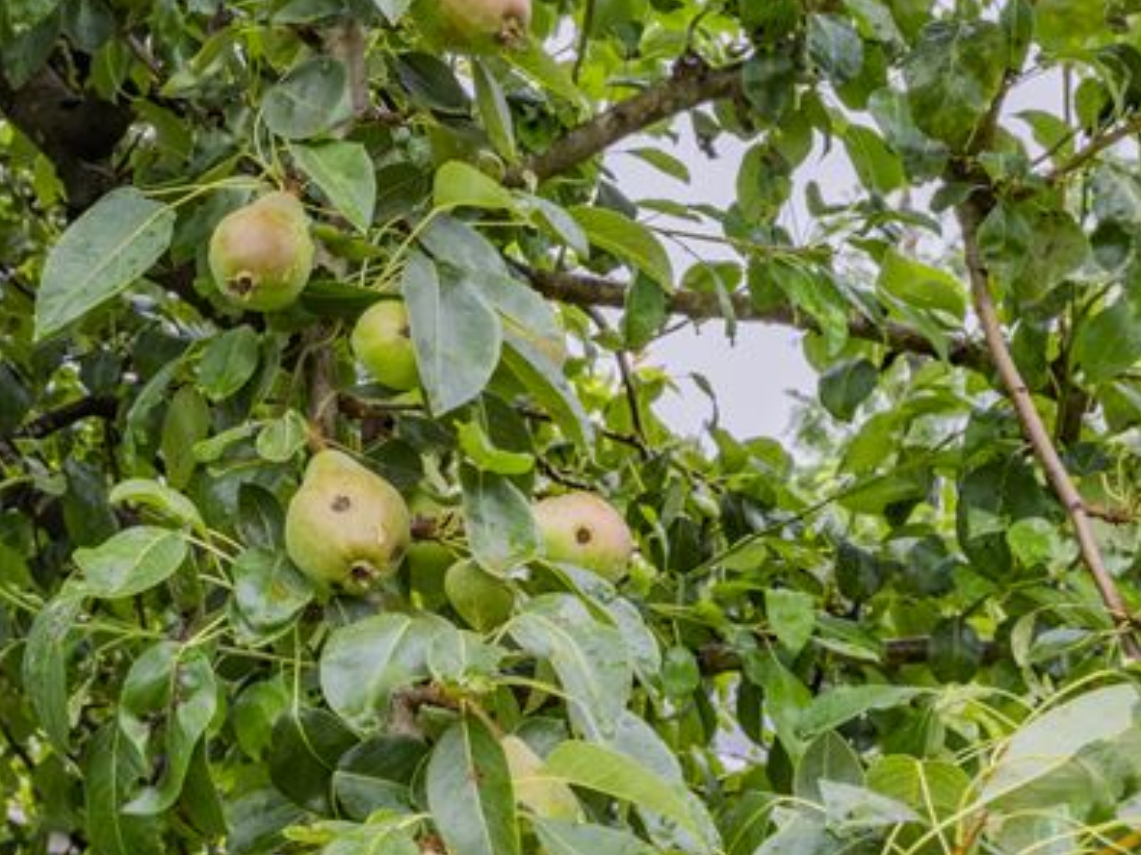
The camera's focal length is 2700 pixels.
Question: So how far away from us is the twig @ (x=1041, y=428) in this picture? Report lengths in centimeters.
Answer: ~161.1 cm

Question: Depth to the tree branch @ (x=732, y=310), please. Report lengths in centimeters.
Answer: ~190.5 cm

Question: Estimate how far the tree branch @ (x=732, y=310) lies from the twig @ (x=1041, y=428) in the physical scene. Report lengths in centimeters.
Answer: ~33.6 cm

